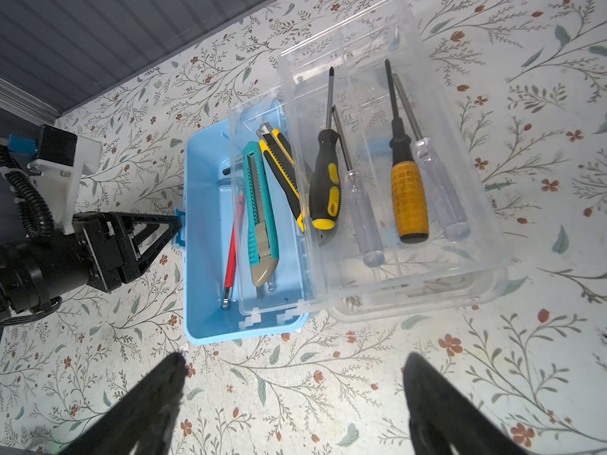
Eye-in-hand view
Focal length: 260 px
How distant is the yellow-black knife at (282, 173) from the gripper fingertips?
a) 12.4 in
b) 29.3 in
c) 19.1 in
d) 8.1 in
d
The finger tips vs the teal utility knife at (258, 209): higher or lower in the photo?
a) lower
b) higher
a
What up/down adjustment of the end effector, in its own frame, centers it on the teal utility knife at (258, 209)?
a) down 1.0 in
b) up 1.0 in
a
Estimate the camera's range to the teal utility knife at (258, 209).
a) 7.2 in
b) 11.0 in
b
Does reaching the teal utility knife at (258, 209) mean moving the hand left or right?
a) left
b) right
a
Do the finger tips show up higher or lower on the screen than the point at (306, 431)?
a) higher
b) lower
a
